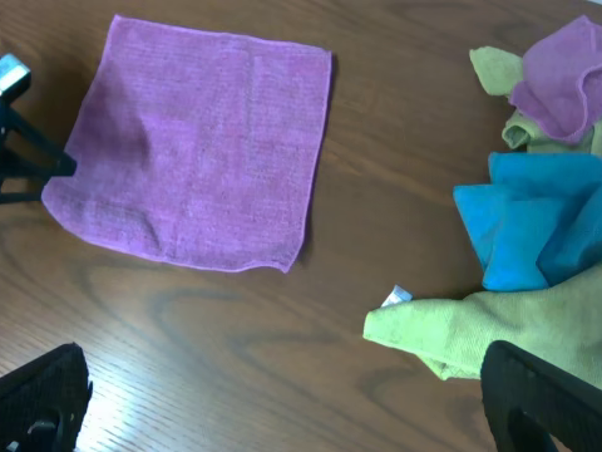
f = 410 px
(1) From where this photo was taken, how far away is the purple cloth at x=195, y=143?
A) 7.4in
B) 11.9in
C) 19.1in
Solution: C) 19.1in
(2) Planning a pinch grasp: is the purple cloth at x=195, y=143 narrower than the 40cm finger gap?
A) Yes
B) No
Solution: A) Yes
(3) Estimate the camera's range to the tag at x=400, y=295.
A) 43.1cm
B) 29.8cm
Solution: A) 43.1cm
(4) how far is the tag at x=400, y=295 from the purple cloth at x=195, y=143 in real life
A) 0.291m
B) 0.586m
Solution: A) 0.291m
